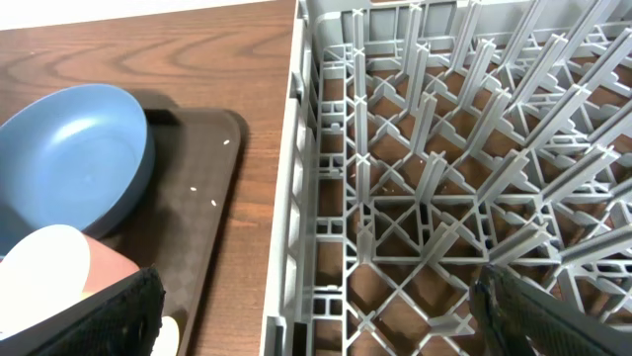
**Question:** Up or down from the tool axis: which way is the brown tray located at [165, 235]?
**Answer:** down

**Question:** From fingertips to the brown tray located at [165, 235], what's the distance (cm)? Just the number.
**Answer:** 27.5

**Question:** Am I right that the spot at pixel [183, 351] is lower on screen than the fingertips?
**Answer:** yes

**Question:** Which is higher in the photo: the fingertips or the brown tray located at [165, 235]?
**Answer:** the brown tray located at [165, 235]

